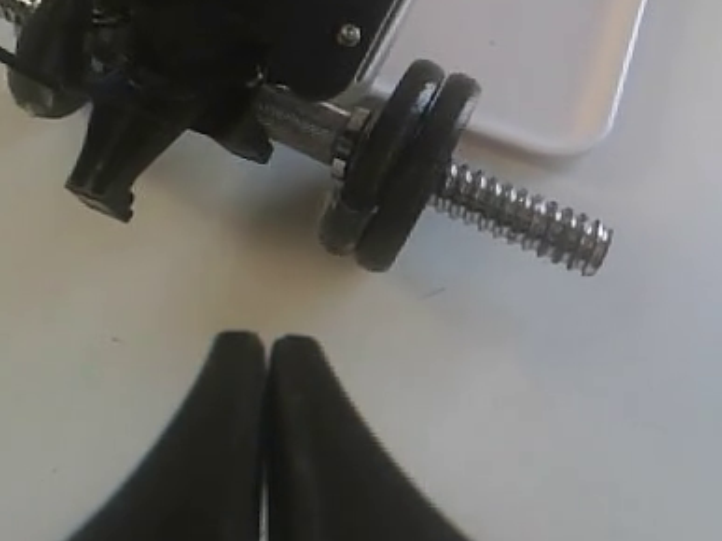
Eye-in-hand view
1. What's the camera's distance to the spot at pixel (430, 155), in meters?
Somewhere near 0.340 m.
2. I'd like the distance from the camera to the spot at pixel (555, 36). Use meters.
The spot at pixel (555, 36) sits about 0.494 m away.
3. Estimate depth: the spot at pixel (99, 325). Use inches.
15.9 in or so.
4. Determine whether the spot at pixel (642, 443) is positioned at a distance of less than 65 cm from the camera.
Yep
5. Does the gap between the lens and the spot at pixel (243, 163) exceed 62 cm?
Nope
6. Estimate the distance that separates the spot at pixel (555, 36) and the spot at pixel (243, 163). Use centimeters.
My estimate is 18.3 cm.
